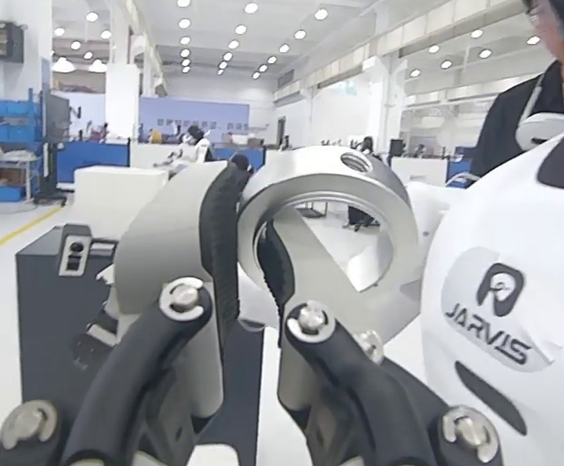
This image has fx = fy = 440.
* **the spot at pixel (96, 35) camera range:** 23.8 feet
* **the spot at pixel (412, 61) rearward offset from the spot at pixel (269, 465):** 21.3 feet
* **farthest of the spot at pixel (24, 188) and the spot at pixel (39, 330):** The spot at pixel (24, 188)
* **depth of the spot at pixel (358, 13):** 26.6 feet
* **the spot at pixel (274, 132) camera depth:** 25.0 feet
